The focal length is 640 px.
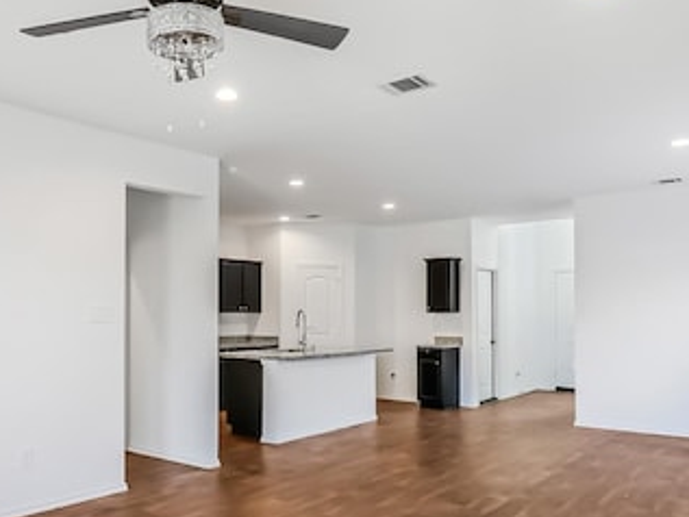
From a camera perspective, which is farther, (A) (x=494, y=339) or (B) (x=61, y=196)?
(A) (x=494, y=339)

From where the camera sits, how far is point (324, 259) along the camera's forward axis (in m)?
10.2

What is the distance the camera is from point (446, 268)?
9689 mm

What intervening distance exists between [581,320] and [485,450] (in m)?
2.40

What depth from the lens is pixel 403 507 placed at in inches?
175

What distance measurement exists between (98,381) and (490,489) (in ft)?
10.2

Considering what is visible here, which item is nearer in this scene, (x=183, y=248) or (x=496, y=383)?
(x=183, y=248)

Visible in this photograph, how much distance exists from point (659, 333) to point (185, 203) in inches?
211

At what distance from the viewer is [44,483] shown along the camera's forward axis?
13.3ft

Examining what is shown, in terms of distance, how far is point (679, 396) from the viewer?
7403 mm

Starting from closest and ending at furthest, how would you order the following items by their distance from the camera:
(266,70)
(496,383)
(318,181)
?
(266,70) → (318,181) → (496,383)

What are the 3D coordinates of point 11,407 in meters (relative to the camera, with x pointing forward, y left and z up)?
(3.93, 2.22, -0.99)

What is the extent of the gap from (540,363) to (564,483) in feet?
22.3

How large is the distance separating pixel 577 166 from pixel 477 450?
2.85 meters

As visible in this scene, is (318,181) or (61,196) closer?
(61,196)

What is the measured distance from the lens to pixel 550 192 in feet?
25.2

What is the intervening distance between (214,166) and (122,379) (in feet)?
6.83

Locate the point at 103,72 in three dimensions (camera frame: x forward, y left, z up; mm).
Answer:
(3640, 1387, 1050)

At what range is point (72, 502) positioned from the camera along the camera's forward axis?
4196mm

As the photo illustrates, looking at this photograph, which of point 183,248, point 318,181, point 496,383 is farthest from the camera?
point 496,383

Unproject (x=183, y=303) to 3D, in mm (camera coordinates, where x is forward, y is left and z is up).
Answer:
(5489, 1427, -396)

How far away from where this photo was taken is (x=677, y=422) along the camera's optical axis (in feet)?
24.3

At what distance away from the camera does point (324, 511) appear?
169 inches
